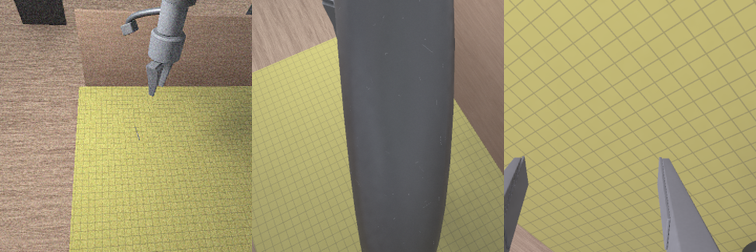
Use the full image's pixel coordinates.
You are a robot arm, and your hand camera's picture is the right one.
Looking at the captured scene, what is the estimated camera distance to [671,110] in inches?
19.09

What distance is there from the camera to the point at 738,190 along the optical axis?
55.4 cm

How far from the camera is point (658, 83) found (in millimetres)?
463

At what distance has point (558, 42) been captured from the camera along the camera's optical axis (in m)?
0.449

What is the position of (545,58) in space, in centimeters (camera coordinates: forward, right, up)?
(46.5, -9.8, 7.8)

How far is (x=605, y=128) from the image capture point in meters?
0.520

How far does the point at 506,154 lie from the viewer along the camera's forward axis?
0.581 m

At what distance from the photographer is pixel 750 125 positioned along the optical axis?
48.1 cm

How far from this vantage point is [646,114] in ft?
1.623

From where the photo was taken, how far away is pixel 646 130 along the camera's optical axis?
1.677 ft
